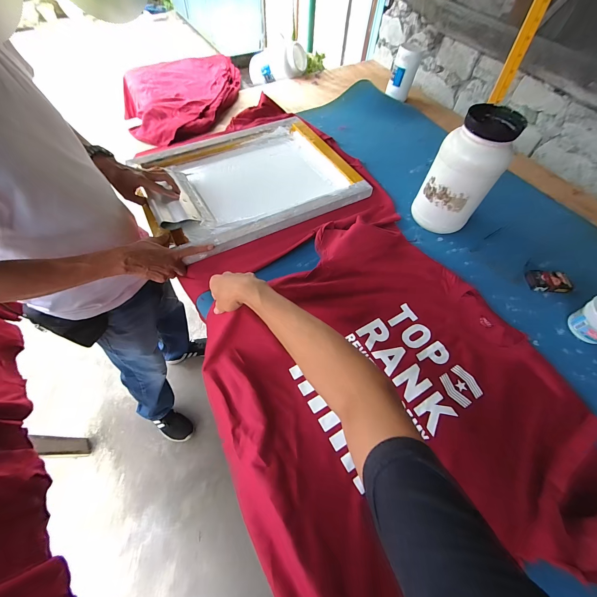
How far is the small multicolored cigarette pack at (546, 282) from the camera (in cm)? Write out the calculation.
Endpoints: (525, 279), (572, 283)
True span ≈ 11.6 cm
Apparent span = √((572 - 525)² + (283 - 279)²) = 47 px
Focal length ≈ 270 px
Distance = focal length × true span / apparent span = 270 × 11.6 / 47 = 66.6 cm
